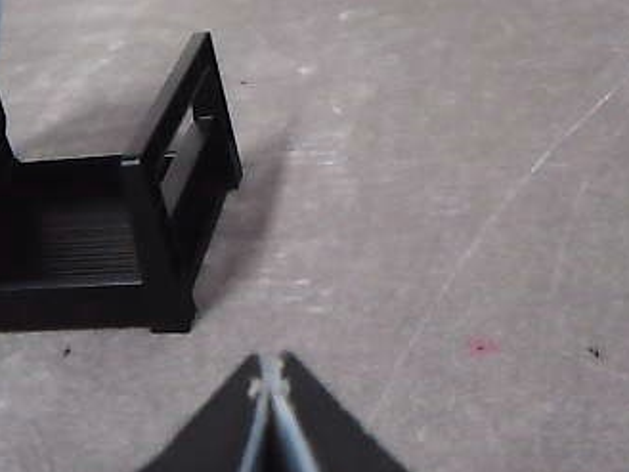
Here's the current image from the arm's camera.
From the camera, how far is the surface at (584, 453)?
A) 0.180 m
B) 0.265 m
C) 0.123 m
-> B
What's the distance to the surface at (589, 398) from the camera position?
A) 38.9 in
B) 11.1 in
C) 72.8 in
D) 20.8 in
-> B
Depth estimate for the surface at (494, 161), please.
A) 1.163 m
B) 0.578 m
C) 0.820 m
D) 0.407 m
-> D
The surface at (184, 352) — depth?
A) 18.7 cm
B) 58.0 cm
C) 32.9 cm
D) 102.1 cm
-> C
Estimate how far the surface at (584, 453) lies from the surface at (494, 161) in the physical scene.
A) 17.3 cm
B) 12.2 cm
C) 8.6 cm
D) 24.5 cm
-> A
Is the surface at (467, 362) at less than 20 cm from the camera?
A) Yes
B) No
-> B
